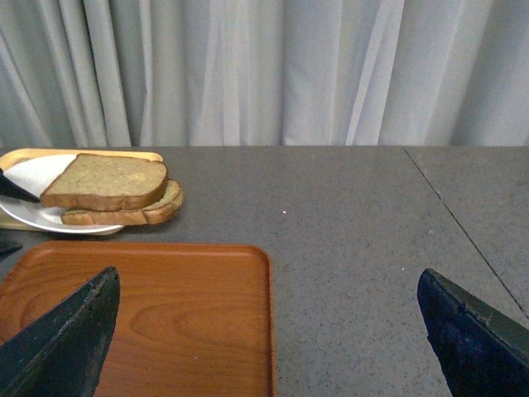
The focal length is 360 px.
What direction, left or right, puts the gripper in line with the top slice @ [100, 183]? left
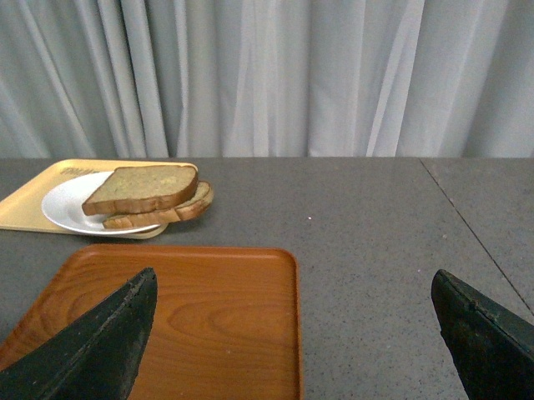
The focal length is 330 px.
What direction, left or right, puts the gripper in line with the top slice @ [134, 189]? left
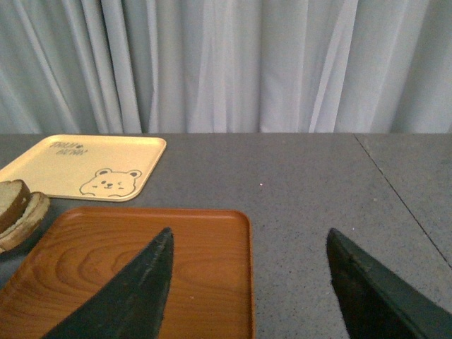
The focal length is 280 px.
What direction, left or right, puts the gripper in line with the top slice @ [15, 192]? left
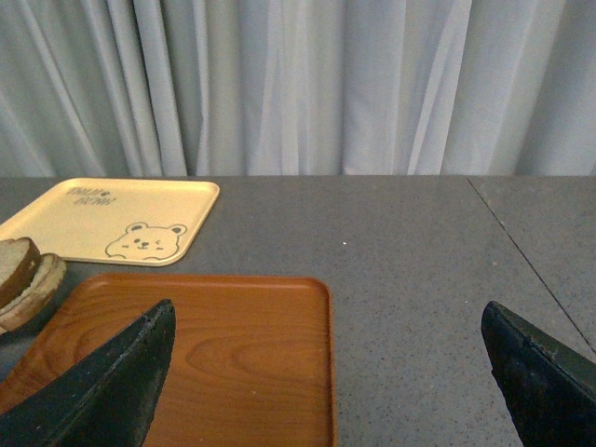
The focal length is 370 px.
What direction, left or right, puts the gripper in line with the top slice @ [20, 255]? left
